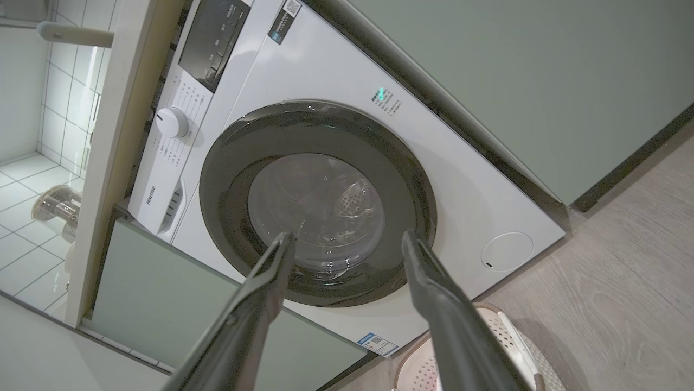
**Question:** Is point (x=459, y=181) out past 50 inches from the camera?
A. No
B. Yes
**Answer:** A.

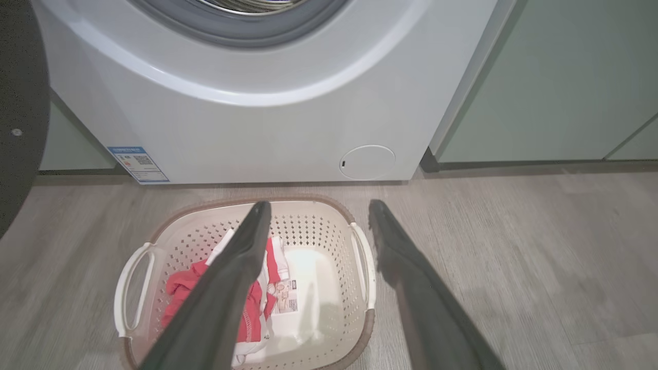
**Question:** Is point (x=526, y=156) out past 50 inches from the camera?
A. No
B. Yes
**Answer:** A.

